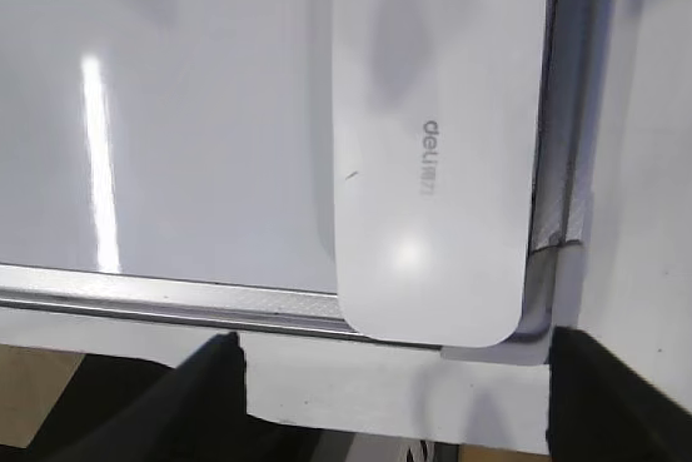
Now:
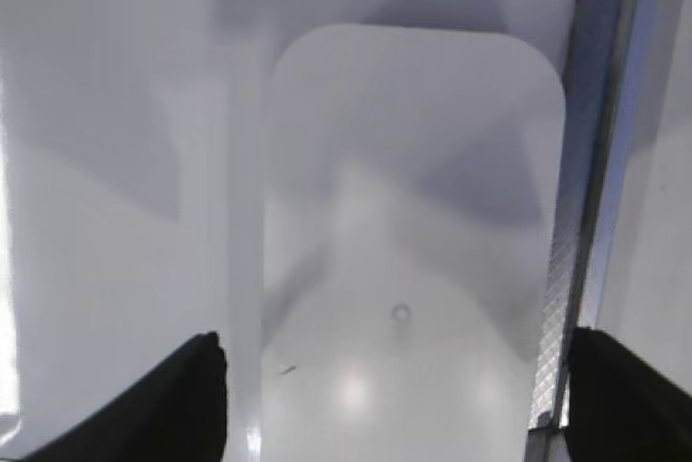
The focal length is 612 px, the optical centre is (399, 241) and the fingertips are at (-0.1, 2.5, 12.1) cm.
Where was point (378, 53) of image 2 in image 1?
out of view
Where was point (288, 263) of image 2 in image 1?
[348, 91]
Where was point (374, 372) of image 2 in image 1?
[415, 178]
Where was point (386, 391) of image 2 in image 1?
[424, 194]
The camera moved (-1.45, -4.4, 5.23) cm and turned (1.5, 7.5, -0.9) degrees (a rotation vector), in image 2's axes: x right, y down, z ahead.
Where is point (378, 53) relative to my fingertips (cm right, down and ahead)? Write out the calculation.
Same point in image 1: out of view, so can't triangulate
Depth by eye ~ 12.5 cm
Right of the camera = (x - centre x) * depth / focal length = (378 - 399) * 12.5 / 612 = -0.4 cm
Down from the camera = (y - centre y) * depth / focal length = (53 - 241) * 12.5 / 612 = -3.8 cm
From the fingertips = (right, down, depth) - fingertips = (-0.4, -3.8, 12.5) - (-0.1, 2.5, 12.1) = (-0.3, -6.3, 0.4) cm
Between the fingers? no
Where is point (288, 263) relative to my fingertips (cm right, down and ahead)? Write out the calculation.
Same point in image 1: (348, 91)
Lens distortion: small
With the camera's turn undone = (348, 91) rotated by (-1.5, -7.5, 0.9) degrees = (269, 104)
Parallax in y = 104 - 263 = -159 px
Pixels from centre = 104 - 241 = -137 px
Depth = (focal length * move down - pixels from centre * move ahead) / parallax = (612 * (-4.4) - (-137) * 5.23) / (-159) = (-2692.8 - (-716.51)) / (-159) = -1976.29 / (-159) = 12.4 cm
Right of the camera = (x - centre x) * depth / focal length = (288 - 399) * 12.4 / 612 = -2.2 cm
Down from the camera = (y - centre y) * depth / focal length = (263 - 241) * 12.4 / 612 = 0.4 cm
From the fingertips = (right, down, depth) - fingertips = (-2.2, 0.4, 12.4) - (-0.1, 2.5, 12.1) = (-2.1, -2.1, 0.3) cm
Between the fingers? maybe
